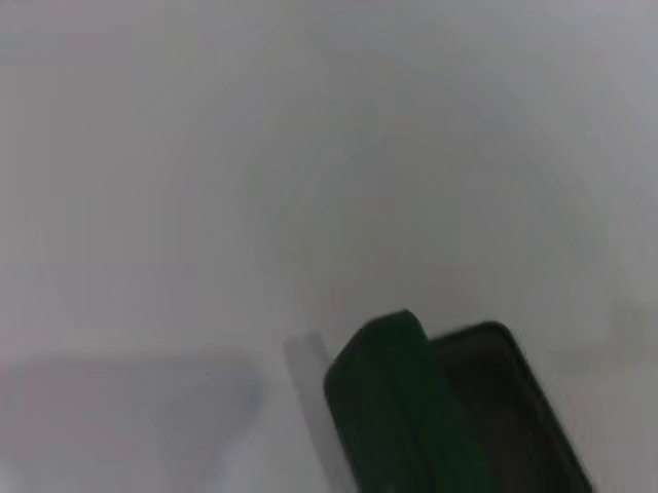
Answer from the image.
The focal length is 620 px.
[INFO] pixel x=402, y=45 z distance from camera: 43.2 centimetres.
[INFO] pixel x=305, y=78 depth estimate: 41.6 centimetres.
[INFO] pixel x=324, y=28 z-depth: 43.0 centimetres.
